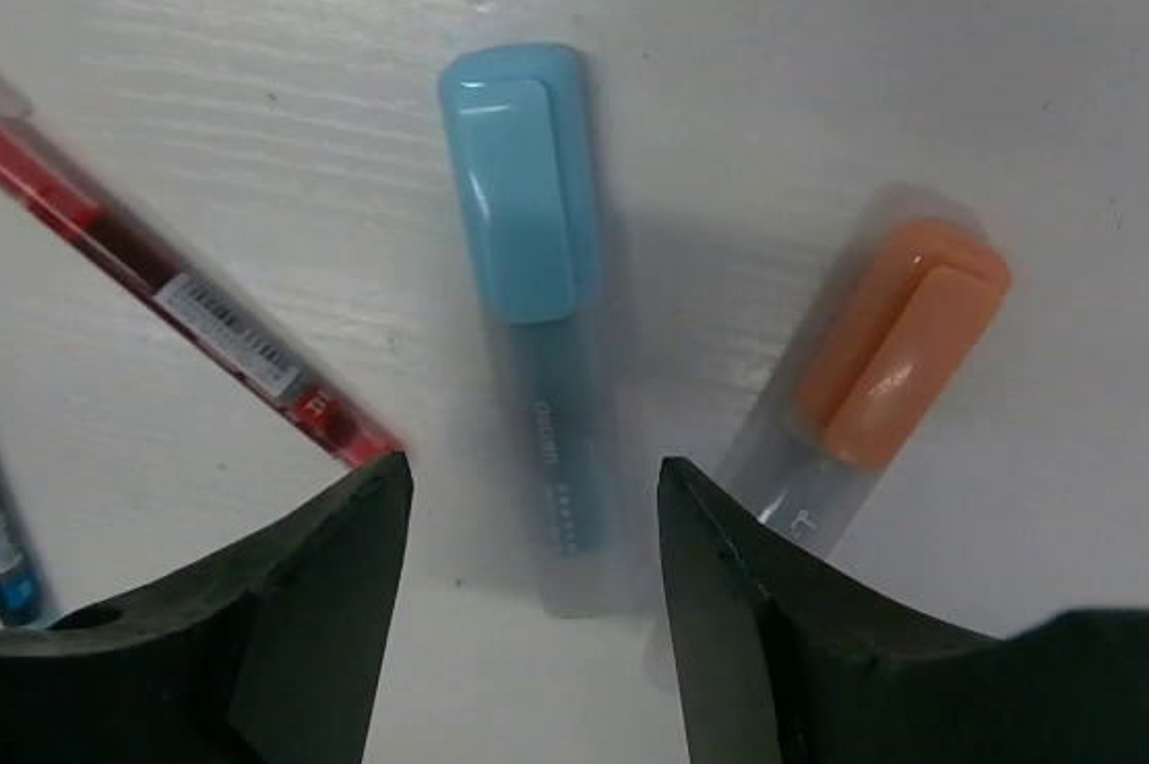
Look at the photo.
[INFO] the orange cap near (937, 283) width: 0.8 inches
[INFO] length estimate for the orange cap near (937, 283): 1.8 inches
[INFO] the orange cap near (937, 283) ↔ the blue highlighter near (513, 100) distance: 3.1 inches
